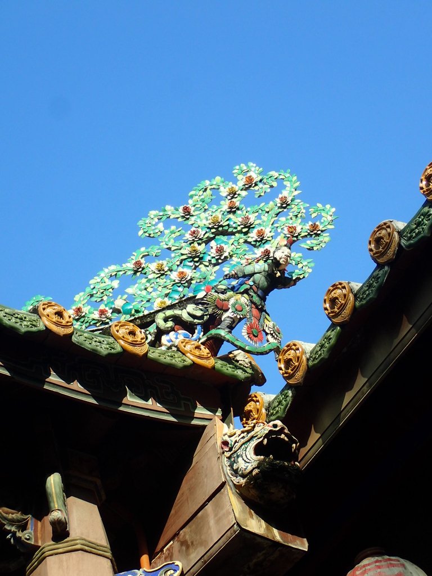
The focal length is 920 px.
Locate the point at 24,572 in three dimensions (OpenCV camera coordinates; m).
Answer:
(-1.27, 1.89, 6.09)

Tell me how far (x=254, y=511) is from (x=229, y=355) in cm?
132

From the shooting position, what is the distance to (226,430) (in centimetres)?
663

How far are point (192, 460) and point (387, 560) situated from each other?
1.92m

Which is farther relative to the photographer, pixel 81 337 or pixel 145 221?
pixel 145 221

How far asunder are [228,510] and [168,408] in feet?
2.97

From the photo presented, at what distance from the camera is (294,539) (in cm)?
610

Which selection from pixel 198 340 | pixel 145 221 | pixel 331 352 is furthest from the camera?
pixel 145 221

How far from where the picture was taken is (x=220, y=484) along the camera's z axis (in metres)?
6.25

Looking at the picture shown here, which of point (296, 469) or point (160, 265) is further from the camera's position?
point (160, 265)

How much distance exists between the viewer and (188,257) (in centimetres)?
884

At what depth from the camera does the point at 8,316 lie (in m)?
5.96

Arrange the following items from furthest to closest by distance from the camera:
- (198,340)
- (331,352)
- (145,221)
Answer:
(145,221)
(198,340)
(331,352)

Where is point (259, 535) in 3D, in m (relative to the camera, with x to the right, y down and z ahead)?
(0.28, 1.60, 5.93)

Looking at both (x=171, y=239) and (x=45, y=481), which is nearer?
(x=45, y=481)

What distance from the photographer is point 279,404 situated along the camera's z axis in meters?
6.32

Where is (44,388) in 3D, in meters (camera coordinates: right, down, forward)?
(-1.15, 0.67, 6.11)

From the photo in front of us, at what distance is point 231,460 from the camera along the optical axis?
631 centimetres

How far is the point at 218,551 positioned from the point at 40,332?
6.06 feet

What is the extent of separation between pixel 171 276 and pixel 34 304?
1.32 m

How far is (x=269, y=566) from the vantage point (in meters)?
6.08

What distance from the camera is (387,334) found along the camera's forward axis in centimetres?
564

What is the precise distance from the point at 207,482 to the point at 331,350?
54.4 inches
